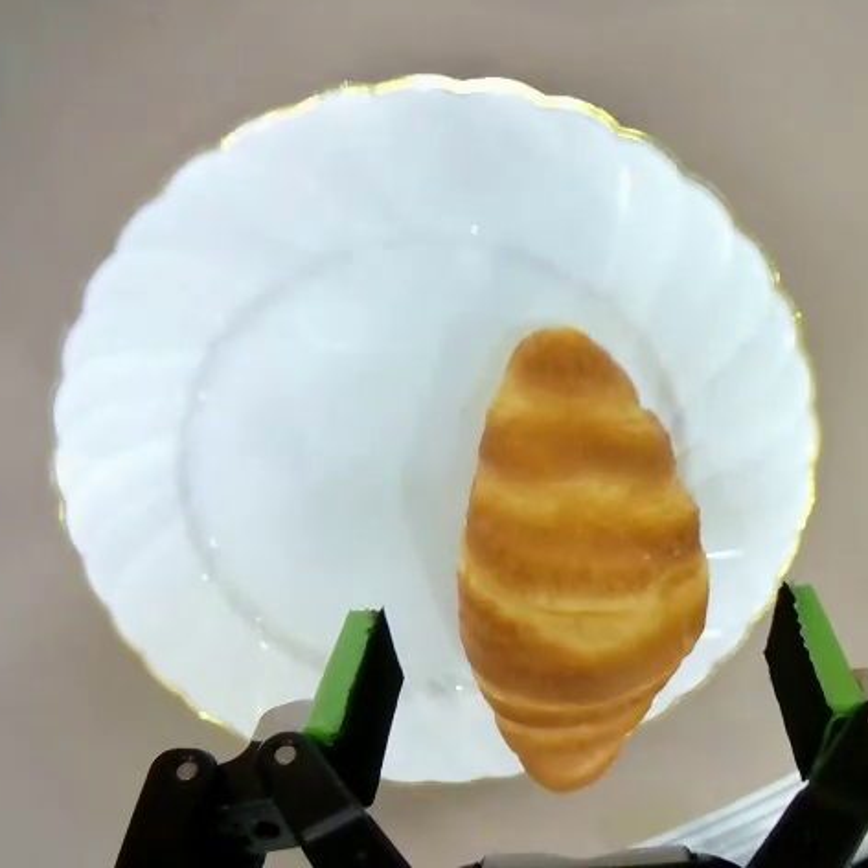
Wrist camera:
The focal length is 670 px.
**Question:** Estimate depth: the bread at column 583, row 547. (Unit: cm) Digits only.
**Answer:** 15

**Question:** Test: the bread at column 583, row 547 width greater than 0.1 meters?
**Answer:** No.

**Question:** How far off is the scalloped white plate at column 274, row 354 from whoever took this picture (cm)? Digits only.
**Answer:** 16

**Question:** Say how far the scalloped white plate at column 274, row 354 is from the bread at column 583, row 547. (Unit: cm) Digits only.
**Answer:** 9

